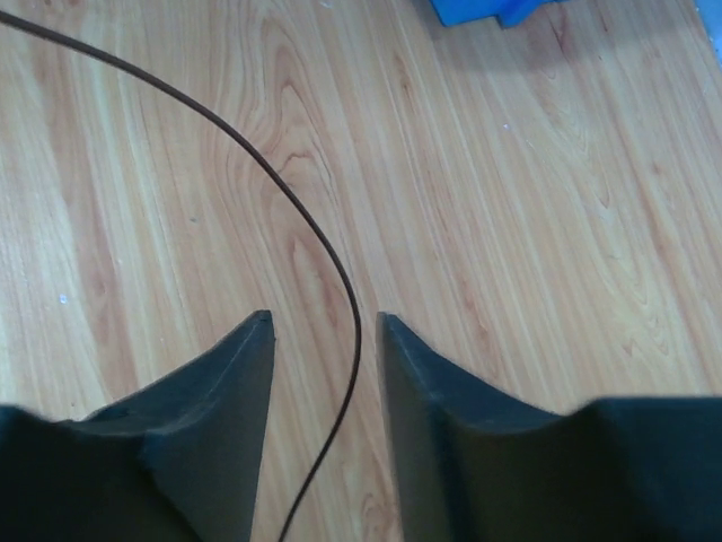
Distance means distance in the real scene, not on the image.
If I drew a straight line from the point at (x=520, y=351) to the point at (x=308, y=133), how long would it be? 16.2 centimetres.
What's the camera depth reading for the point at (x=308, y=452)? 21.8 centimetres.
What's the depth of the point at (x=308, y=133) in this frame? 25.0 centimetres.
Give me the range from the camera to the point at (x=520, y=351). 26.6 centimetres.
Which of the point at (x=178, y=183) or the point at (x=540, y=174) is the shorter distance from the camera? The point at (x=178, y=183).
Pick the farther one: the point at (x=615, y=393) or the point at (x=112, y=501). The point at (x=615, y=393).
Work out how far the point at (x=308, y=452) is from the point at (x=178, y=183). 13.8 centimetres.
